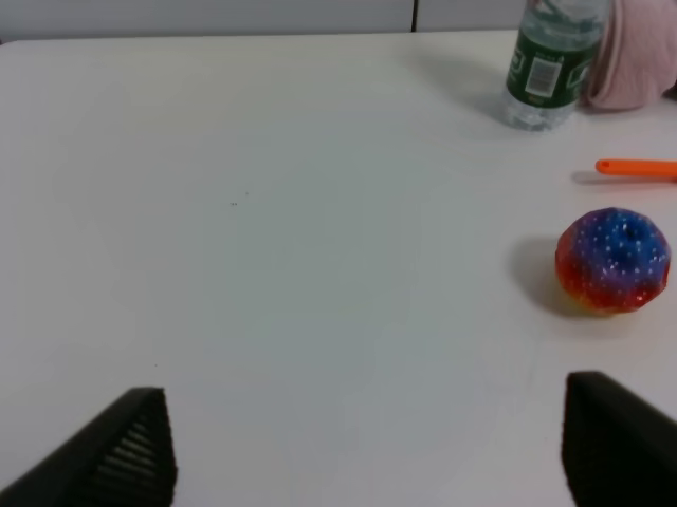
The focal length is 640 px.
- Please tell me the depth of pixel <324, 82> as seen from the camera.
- 584 millimetres
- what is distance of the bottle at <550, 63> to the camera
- 496 millimetres
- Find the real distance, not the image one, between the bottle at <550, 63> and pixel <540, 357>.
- 230 millimetres
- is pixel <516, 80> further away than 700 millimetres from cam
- No
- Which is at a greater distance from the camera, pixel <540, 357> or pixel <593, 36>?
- Pixel <593, 36>
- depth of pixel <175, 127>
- 540 millimetres
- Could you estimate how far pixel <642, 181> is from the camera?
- 520 millimetres
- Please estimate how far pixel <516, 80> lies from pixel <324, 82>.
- 170 millimetres
